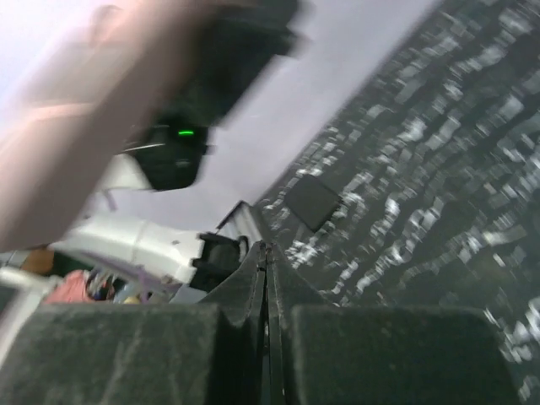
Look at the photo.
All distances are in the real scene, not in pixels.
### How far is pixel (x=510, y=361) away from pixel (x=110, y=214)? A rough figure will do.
It's about 483 millimetres.

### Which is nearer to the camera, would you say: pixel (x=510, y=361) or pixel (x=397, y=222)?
I'd say pixel (x=510, y=361).

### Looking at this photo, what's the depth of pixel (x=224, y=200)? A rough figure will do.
I'd estimate 806 millimetres.

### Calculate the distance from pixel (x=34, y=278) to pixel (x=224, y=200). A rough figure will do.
About 936 millimetres.

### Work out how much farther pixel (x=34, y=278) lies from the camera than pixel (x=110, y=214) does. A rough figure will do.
by 769 millimetres

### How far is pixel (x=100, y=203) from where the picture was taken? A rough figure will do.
Close to 725 millimetres.

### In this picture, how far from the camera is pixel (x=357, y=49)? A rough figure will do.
Approximately 723 millimetres.

